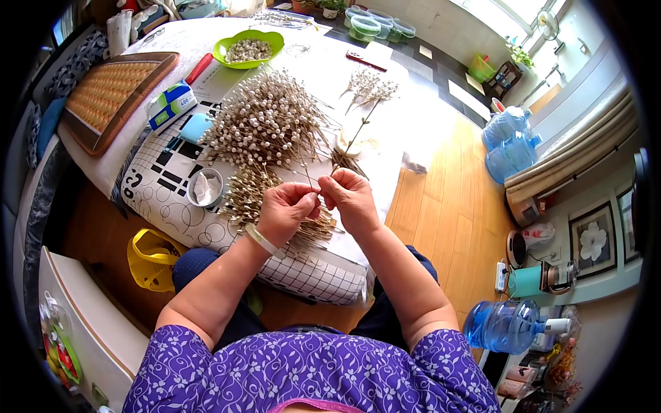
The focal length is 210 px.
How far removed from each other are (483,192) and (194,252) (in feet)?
4.940

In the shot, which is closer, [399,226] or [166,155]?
[166,155]

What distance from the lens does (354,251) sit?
431 millimetres

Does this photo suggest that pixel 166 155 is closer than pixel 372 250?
No

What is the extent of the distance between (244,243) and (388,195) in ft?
1.147

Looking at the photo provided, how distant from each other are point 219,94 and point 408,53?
1876 millimetres

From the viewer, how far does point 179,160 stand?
1.355 ft

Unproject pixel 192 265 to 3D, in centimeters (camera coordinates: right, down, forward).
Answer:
(-23.2, 10.6, 29.9)

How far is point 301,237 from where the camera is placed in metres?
0.398

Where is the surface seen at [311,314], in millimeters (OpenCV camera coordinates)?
(-59, 426, 730)

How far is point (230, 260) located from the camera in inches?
10.65

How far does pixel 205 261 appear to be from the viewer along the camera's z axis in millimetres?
317

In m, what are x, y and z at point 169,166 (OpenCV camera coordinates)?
(-0.383, -0.090, 0.404)

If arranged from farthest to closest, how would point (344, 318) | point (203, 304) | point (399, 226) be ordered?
point (399, 226) → point (344, 318) → point (203, 304)

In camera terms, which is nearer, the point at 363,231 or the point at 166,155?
the point at 363,231

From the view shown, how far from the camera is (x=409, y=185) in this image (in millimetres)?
979

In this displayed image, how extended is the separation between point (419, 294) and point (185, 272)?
1.277 feet

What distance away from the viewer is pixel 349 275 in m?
0.411

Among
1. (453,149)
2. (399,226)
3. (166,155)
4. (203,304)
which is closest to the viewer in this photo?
(203,304)

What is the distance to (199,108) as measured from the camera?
465 mm

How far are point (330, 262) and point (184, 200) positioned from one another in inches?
13.53

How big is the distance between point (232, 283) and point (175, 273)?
0.133 metres

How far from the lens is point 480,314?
72.9cm
